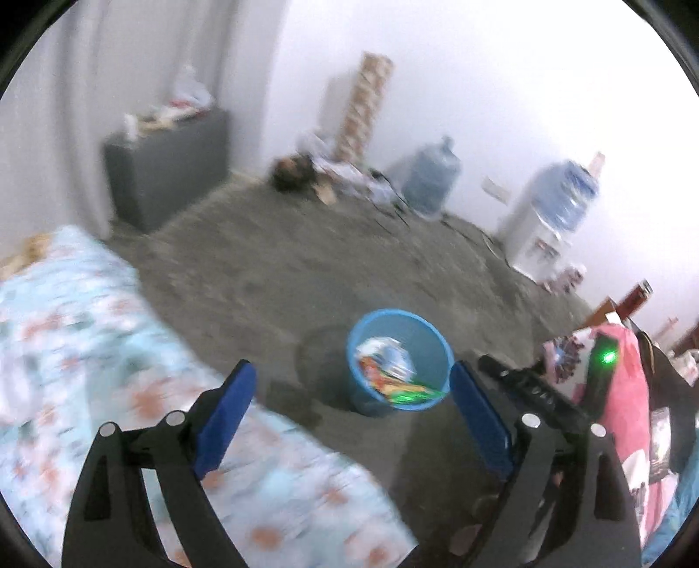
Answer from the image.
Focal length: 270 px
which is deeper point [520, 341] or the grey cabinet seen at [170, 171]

point [520, 341]

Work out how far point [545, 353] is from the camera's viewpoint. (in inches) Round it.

19 in

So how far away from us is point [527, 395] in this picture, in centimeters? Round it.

17 cm

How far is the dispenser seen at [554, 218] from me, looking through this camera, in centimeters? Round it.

111 cm

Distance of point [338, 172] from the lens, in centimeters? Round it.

131 cm

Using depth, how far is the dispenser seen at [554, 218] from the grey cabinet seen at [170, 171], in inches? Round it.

73 in

